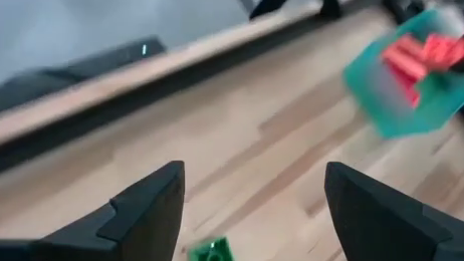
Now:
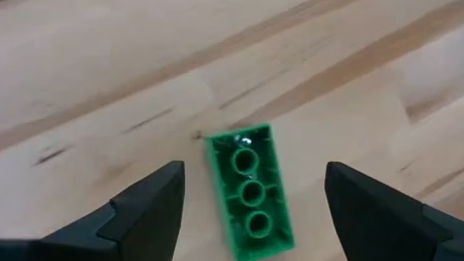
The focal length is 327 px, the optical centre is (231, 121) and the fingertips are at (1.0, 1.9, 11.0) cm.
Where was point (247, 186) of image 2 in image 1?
out of view
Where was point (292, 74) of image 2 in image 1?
[235, 201]
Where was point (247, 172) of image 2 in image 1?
out of view
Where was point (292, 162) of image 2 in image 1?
[242, 256]
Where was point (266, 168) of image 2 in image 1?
out of view
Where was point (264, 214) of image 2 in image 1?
out of view
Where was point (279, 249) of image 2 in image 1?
out of view
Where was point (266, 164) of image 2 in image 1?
out of view
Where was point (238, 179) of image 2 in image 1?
out of view
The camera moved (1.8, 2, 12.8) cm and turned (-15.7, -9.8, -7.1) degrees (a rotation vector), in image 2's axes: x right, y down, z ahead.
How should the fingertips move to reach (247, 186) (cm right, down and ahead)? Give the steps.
Same point in image 1: out of view, so can't triangulate
Depth by eye ≈ 16.3 cm
Right of the camera = (x − centre x) × depth ÷ focal length = (247 − 231) × 16.3 ÷ 327 = 0.8 cm
Down from the camera = (y − centre y) × depth ÷ focal length = (186 − 121) × 16.3 ÷ 327 = 3.2 cm
From the fingertips = (right, down, depth) − fingertips = (0.8, 3.2, 16.3) − (1.0, 1.9, 11.0) = (-0.2, 1.3, 5.3) cm
Is that point where the fingertips would close? no
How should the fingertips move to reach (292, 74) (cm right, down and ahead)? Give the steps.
Same point in image 1: (235, 201)
Lens distortion: small
Without the rotation = (235, 201) rotated by (15.7, 9.8, 7.1) degrees = (287, 114)
Shift in y = 114 − 74 = 40 px
Pixels from centre = 114 − 121 = -7 px
Depth = (focal length × move down − pixels from centre × move ahead) ÷ shift = (327 × 2 − (-7) × 12.8) ÷ 40 = (654 − (-89.6)) ÷ 40 = 743.6 ÷ 40 = 18.6 cm
Right of the camera = (x − centre x) × depth ÷ focal length = (292 − 231) × 18.6 ÷ 327 = 3.5 cm
Down from the camera = (y − centre y) × depth ÷ focal length = (74 − 121) × 18.6 ÷ 327 = -2.7 cm
From the fingertips = (right, down, depth) − fingertips = (3.5, -2.7, 18.6) − (1.0, 1.9, 11.0) = (2.5, -4.6, 7.6) cm
Is that point where the fingertips would close? no
